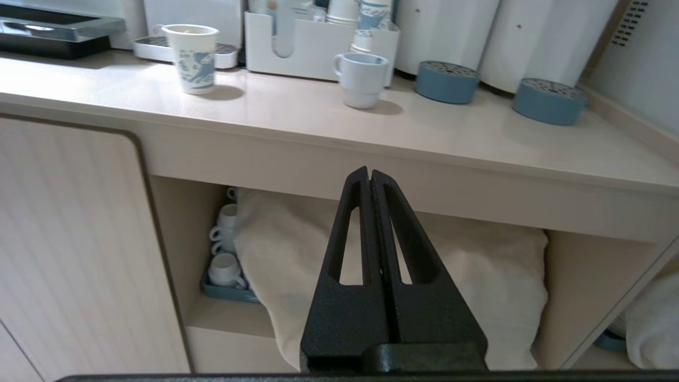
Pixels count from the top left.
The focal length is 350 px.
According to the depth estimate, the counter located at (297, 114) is 51.6cm from the camera.
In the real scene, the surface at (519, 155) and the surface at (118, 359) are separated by 96.2cm, point to point.
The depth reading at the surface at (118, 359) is 81.8cm.
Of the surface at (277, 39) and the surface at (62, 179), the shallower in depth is the surface at (62, 179).
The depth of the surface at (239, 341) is 76.2cm.
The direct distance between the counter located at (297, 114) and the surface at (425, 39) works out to 35.7cm.
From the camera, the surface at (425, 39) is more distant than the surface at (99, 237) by 11.0cm.
